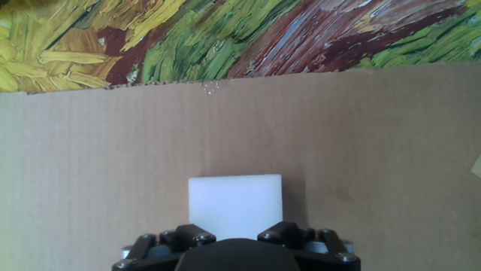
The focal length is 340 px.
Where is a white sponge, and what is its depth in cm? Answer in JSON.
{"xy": [236, 202], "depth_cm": 24.1}
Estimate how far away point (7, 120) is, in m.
0.285
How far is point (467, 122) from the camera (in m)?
0.285
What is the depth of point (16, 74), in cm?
29.2
